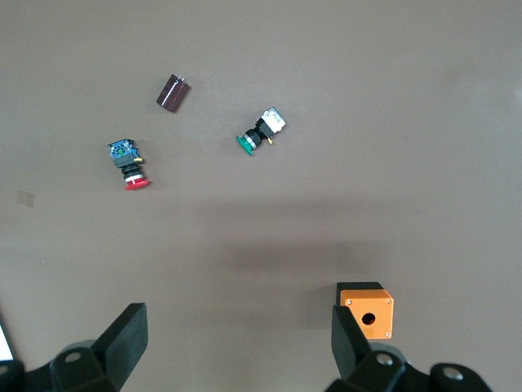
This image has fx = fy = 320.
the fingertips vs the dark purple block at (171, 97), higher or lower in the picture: lower
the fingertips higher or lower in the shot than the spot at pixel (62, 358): higher
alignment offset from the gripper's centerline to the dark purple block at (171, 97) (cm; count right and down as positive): [-13, -18]
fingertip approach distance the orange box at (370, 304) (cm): 32
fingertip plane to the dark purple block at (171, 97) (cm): 35
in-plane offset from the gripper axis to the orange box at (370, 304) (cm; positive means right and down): [19, 15]
